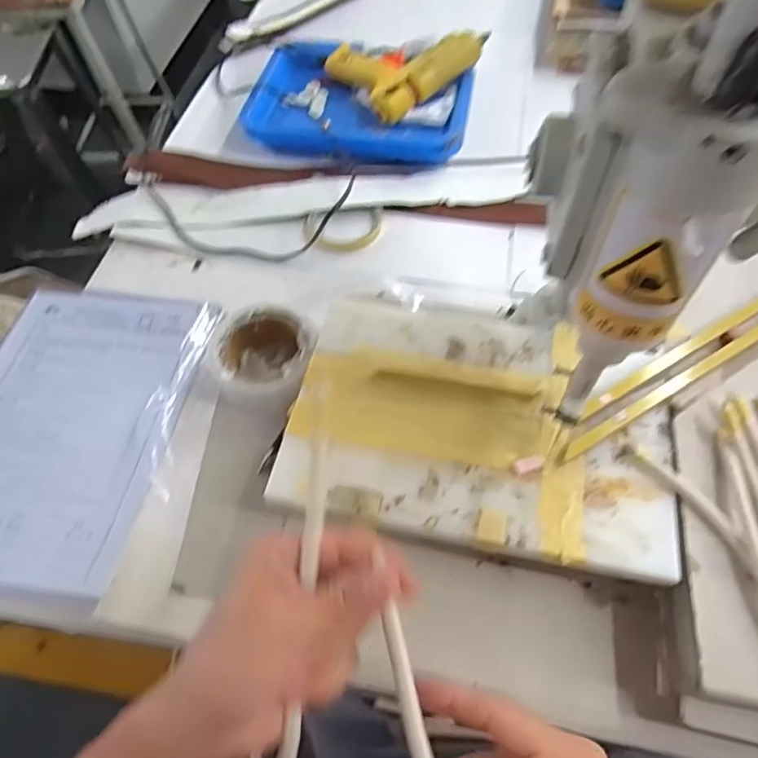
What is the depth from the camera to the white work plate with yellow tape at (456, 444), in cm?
44.7
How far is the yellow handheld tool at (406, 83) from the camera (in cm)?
74.8
